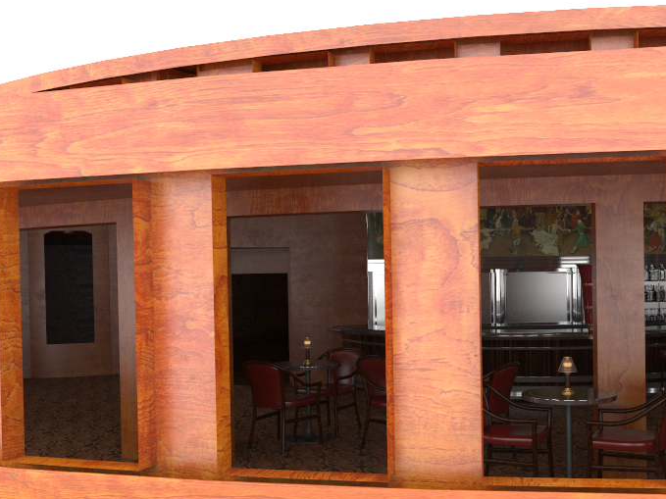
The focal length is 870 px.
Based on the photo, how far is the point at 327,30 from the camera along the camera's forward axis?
6.92 m

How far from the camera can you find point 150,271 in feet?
14.6

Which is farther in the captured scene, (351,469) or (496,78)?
(351,469)

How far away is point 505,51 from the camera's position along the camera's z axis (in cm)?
706

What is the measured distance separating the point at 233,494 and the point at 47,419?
645 centimetres

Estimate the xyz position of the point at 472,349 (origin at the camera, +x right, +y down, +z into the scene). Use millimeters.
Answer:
(645, 463, 3984)

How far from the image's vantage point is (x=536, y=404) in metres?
12.5

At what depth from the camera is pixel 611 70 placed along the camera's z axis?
3677 millimetres

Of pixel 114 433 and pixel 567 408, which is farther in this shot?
pixel 114 433

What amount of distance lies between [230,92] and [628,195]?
3384 mm

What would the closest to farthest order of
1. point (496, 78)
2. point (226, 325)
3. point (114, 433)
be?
point (496, 78) < point (226, 325) < point (114, 433)

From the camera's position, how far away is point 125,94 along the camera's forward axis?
4.30m

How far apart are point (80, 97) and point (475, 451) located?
257 cm

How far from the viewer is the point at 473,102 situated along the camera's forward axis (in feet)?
12.5

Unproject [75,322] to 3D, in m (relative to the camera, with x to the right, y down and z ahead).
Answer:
(-7.18, 2.04, 24.68)

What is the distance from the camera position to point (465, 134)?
150 inches

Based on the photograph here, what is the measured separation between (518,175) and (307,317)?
952 centimetres

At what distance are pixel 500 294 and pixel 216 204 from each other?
12035 millimetres

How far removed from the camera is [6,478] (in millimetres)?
4530

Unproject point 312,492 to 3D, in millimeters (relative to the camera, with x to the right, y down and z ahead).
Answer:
(-94, 1114, 3950)

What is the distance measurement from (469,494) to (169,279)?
1829mm

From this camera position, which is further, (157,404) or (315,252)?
(315,252)

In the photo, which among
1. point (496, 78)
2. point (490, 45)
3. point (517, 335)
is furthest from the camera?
point (517, 335)
